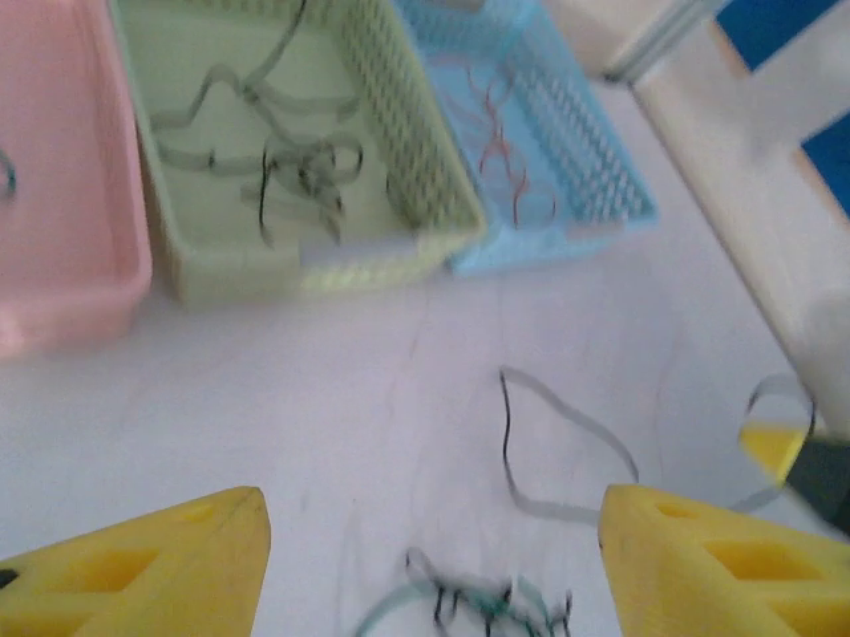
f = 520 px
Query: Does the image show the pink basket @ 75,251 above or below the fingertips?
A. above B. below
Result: A. above
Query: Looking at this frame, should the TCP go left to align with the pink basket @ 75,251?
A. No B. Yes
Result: B. Yes
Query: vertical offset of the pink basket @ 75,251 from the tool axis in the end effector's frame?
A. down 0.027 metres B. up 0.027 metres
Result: A. down 0.027 metres
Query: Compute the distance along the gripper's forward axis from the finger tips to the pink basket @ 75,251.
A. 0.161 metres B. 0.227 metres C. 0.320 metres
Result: B. 0.227 metres
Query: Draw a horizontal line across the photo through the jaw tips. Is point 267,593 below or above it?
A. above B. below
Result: B. below
